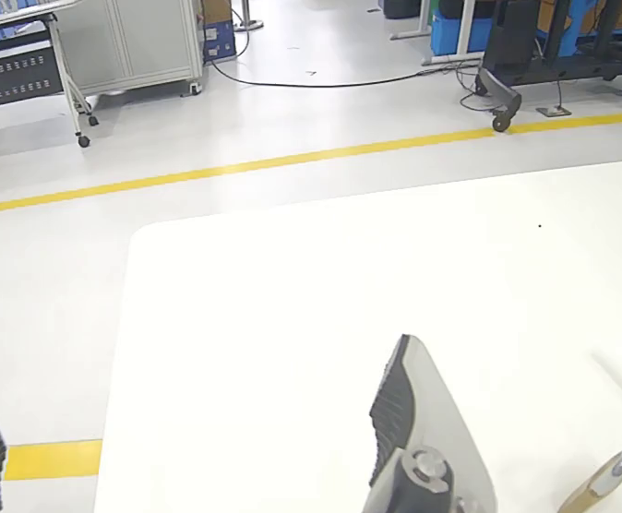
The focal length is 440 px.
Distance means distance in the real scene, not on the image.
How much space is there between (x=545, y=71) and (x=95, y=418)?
2501mm

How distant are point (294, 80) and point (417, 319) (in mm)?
2887

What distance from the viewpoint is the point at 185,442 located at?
294 millimetres

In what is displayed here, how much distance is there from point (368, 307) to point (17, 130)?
3.129 m

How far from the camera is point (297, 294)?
0.420m

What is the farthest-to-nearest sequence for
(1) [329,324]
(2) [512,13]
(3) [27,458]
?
(2) [512,13] > (3) [27,458] > (1) [329,324]

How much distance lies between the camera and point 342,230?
0.499 m

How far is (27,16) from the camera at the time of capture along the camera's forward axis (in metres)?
2.065

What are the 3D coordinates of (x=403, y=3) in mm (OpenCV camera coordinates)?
(708, -2011, 4048)

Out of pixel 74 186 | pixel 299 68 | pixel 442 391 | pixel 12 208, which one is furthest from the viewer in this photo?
pixel 299 68

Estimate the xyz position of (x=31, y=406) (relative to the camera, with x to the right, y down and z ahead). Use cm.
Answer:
(-75.0, 40.5, 102.8)

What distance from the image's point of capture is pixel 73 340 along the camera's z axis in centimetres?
123.3

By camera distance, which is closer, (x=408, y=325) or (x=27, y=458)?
(x=408, y=325)

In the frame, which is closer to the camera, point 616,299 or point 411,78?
point 616,299

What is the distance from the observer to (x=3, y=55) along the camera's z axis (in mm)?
2232

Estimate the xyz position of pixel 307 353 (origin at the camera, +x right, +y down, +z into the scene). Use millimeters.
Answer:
(-2, 79, 365)

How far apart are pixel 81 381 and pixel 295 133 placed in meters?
1.709

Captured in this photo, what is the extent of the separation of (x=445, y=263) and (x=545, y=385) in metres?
0.142

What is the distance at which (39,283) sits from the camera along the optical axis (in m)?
1.441

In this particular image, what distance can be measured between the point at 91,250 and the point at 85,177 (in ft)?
2.277

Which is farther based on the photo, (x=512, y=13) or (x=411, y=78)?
(x=411, y=78)

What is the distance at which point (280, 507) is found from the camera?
0.266 metres

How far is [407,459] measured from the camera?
0.090 metres
